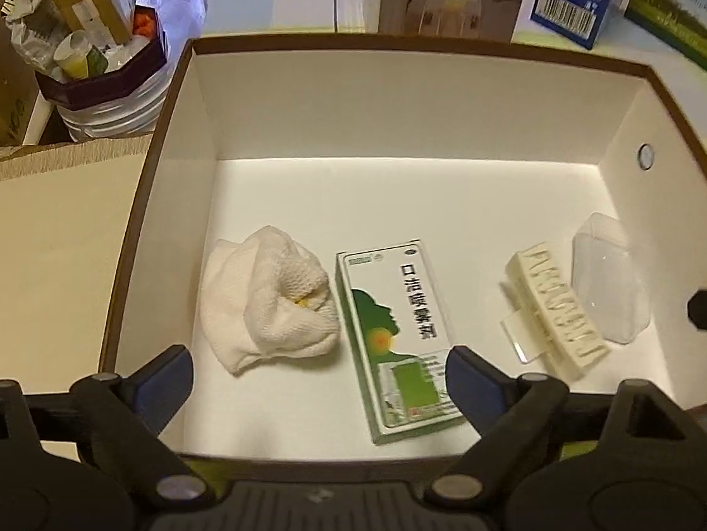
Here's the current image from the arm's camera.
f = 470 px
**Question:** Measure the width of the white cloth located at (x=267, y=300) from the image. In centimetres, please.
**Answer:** Close to 8.0 cm.

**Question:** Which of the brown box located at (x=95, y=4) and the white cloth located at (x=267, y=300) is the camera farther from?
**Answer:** That's the brown box.

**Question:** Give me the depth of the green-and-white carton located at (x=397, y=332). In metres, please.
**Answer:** 0.259 m or so.

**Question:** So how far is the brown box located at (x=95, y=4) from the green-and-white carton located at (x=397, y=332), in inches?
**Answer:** Just about 33.6 in.

